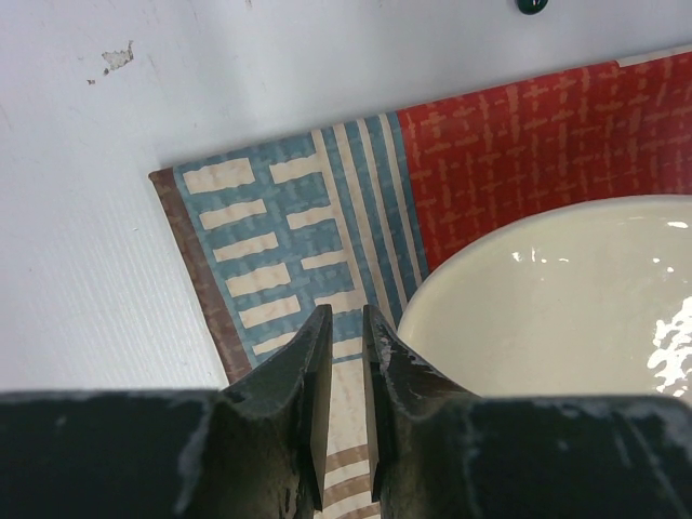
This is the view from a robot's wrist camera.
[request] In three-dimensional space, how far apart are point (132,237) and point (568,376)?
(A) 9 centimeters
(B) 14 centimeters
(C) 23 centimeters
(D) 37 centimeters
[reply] C
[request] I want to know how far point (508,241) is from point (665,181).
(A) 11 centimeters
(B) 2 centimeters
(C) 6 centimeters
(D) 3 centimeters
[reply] A
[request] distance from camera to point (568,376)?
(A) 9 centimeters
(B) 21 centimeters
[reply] B
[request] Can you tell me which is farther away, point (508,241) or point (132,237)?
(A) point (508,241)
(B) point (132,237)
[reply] B
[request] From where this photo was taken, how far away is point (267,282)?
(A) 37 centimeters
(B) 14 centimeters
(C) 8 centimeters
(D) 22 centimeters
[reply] D
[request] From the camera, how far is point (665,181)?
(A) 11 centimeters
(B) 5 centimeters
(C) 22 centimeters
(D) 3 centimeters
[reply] C
